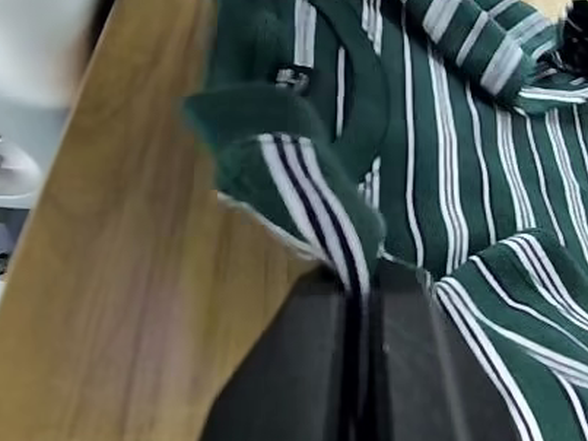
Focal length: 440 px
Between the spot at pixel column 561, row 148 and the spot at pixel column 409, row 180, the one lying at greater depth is the spot at pixel column 561, row 148.
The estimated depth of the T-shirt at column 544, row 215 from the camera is 7.7 inches.
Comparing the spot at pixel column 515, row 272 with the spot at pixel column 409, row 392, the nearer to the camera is the spot at pixel column 409, row 392.
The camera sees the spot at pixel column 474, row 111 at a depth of 8.3 inches.
